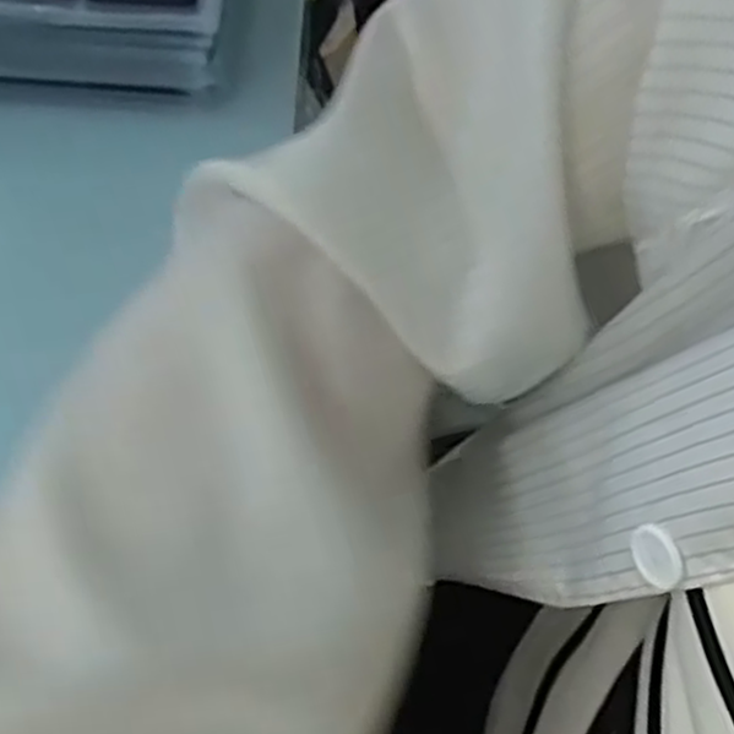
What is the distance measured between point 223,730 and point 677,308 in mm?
164

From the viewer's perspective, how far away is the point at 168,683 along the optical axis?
0.213 m

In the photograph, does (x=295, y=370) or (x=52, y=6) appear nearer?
(x=295, y=370)

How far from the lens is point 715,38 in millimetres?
232

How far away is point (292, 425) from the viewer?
254 millimetres

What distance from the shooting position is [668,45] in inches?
9.46

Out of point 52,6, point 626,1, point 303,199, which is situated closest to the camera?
point 626,1

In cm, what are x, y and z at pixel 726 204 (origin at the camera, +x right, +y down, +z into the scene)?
(8.6, -3.8, 24.5)

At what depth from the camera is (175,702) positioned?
213 millimetres

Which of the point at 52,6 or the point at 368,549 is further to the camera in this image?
the point at 52,6

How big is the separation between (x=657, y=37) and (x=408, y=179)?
7.0 cm

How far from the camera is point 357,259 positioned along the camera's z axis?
27.2cm

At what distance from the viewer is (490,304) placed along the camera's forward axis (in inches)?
10.97

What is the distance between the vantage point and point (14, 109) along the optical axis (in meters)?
0.450

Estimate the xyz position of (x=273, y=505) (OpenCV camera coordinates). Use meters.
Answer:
(-0.024, 0.036, 0.242)

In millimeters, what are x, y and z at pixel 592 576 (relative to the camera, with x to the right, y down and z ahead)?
(66, 63, 283)

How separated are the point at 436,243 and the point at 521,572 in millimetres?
117

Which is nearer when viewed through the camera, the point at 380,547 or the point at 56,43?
the point at 380,547

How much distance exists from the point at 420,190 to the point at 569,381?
8.5 cm

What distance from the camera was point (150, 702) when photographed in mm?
210

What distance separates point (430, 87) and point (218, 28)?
18.4 cm

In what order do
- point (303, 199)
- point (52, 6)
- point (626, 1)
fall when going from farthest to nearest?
point (52, 6) → point (303, 199) → point (626, 1)

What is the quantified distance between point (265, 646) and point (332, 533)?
0.037m
